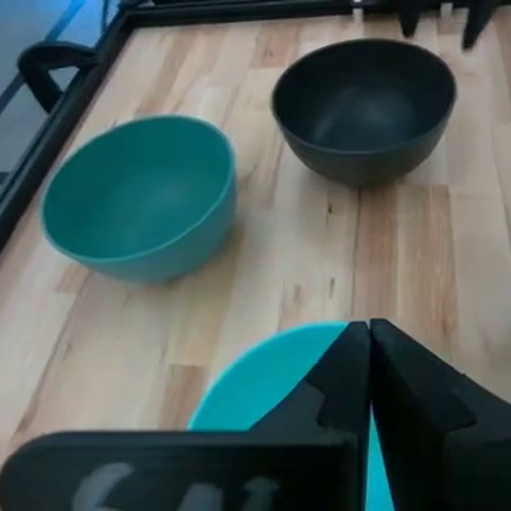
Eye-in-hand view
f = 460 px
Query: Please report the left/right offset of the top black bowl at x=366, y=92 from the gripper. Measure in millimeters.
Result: Right 31 mm.
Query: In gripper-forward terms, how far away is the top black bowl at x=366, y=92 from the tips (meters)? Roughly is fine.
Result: 0.36 m.
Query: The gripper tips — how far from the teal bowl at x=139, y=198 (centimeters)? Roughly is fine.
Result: 35 cm.
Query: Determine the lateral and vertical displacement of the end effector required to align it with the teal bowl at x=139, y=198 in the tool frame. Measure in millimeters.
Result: Left 173 mm; down 31 mm.
